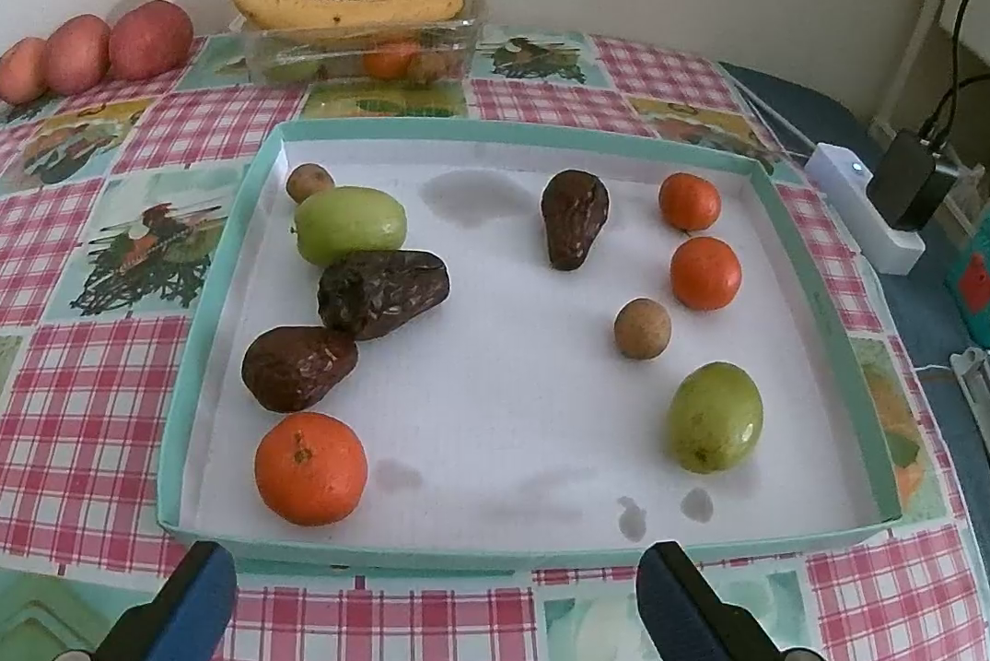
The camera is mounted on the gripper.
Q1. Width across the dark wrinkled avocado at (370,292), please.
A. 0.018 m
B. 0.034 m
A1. B

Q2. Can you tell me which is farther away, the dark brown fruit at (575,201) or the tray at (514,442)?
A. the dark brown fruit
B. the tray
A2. A

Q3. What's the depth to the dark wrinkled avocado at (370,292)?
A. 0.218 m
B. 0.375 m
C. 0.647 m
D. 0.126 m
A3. A

